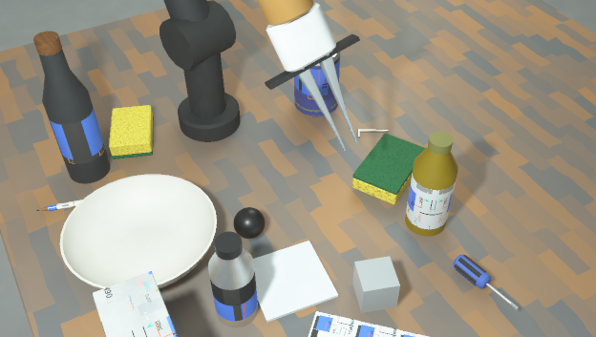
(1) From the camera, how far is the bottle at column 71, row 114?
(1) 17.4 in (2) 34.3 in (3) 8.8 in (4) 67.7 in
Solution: 2
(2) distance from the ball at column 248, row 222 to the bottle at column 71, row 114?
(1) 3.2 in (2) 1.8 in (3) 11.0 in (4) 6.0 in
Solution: 3
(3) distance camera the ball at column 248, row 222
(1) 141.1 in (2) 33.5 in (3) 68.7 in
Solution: 2
